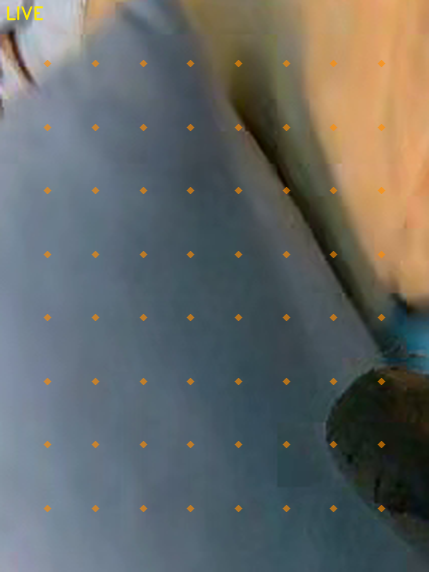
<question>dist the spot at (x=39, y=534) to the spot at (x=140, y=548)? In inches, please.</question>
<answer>Approx. 1.4 inches.</answer>
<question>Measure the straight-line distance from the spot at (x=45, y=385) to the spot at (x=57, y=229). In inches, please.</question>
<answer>Approx. 2.0 inches.</answer>
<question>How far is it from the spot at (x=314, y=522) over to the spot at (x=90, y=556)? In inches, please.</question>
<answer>Approx. 2.8 inches.</answer>
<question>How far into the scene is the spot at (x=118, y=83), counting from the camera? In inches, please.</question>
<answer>Approx. 10.4 inches.</answer>
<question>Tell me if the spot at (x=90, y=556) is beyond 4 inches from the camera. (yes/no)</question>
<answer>Yes.</answer>
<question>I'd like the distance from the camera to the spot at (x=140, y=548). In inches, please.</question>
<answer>Approx. 10.7 inches.</answer>
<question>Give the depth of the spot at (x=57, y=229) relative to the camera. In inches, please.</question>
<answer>Approx. 10.7 inches.</answer>
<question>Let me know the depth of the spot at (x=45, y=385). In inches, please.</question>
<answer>Approx. 10.8 inches.</answer>
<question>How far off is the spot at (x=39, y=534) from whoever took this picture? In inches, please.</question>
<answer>Approx. 11.2 inches.</answer>
